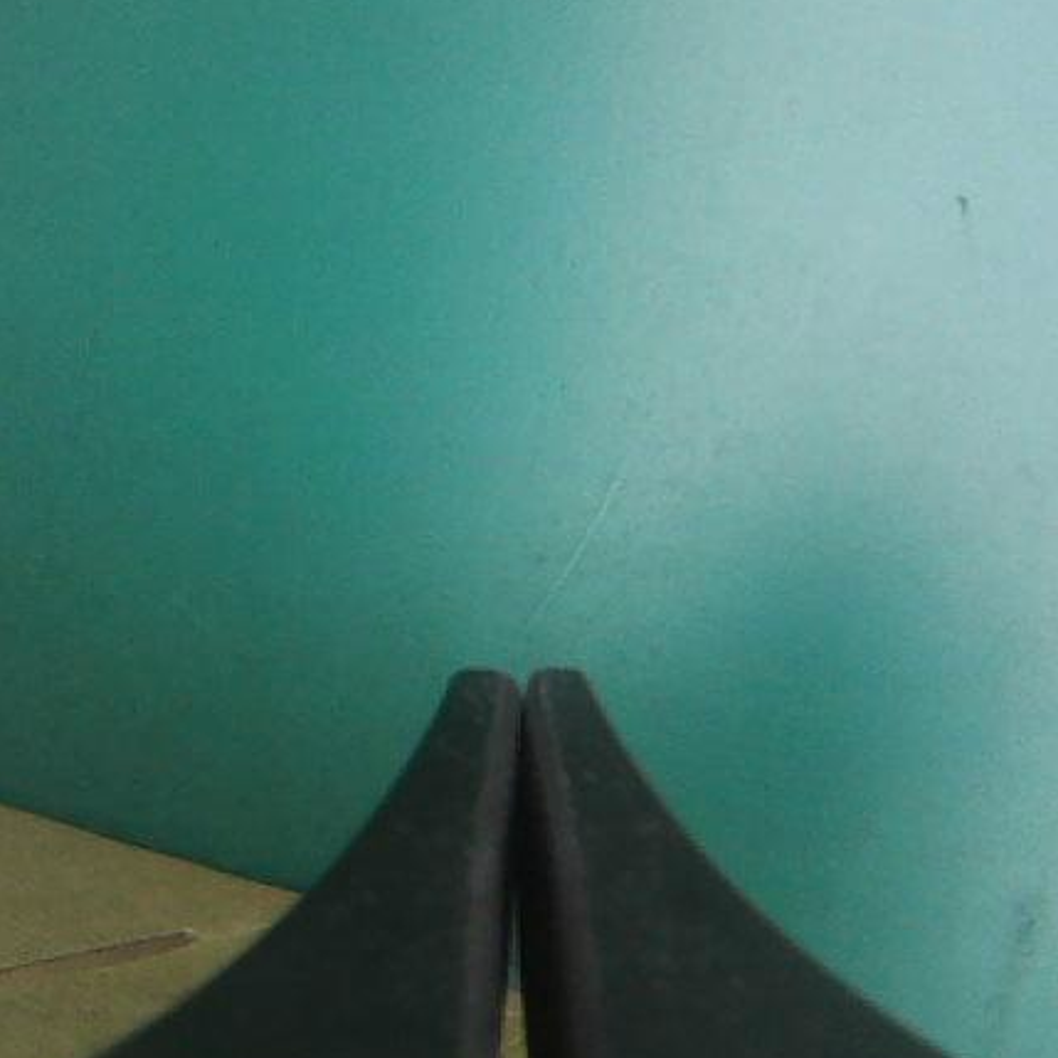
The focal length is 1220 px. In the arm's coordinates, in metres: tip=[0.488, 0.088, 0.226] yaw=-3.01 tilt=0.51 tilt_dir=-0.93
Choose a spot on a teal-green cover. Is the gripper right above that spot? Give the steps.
Teal-green cover: pixel (270, 316)
Where the gripper would land: (687, 640)
Gap right in the picture ≈ -0.102 m
Gap up in the picture ≈ 0.074 m
Picture right, in the arm's axes = (cos(yaw), sin(yaw)) = (cos(-3.01), sin(-3.01)) = (-0.991, -0.131)
Picture up, in the arm's axes = (-sin(yaw), cos(yaw)) = (0.131, -0.991)
Move = gap right * picture right + gap up * picture up = -0.102 * (-0.991, -0.131) + 0.074 * (0.131, -0.991) = (0.111, -0.060) m
Goal = tip + move = (0.488, 0.088) + (0.111, -0.060) = (0.599, 0.028) m
Distance to move = sqrt(0.111^2 + (-0.060)^2) = 0.126 m
Lined up (within 0.02 m)? 0.126 >= 0.02, so no
